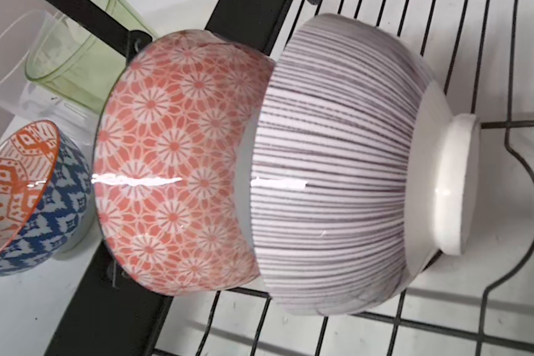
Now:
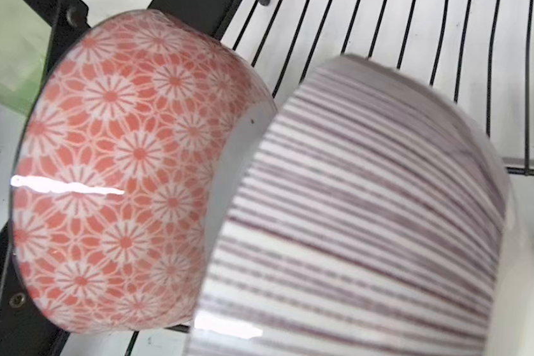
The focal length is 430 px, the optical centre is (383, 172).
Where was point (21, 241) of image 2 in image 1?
[104, 222]
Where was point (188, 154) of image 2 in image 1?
[212, 142]
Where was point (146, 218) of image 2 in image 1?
[185, 197]
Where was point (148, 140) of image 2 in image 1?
[179, 135]
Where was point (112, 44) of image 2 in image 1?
[152, 63]
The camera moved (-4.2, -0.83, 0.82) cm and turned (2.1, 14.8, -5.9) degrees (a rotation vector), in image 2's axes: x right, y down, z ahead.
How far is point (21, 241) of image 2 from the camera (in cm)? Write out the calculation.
Match in image 1: (104, 222)
Lens distortion: small
Without the rotation = (104, 222) rotated by (-2.1, -14.8, 5.9) degrees = (-99, 210)
Disparity in x = -99 - 21 = -120 px
Pixels from centre = -99 - 383 = -482 px
Depth = (focal length * move right - pixels from centre * move ahead) / disparity = (430 * (-4.2) - (-482) * 0.82) / (-120) = (-1806 - (-395.24)) / (-120) = -1410.76 / (-120) = 11.8 cm
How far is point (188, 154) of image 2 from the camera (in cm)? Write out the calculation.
Match in image 1: (212, 142)
Lens distortion: small
Without the rotation = (212, 142) rotated by (-2.1, -14.8, 5.9) degrees = (70, 128)
Disparity in x = 70 - 188 = -118 px
Pixels from centre = 70 - 383 = -313 px
Depth = (focal length * move right - pixels from centre * move ahead) / disparity = (430 * (-4.2) - (-313) * 0.82) / (-118) = (-1806 - (-256.66)) / (-118) = -1549.34 / (-118) = 13.1 cm
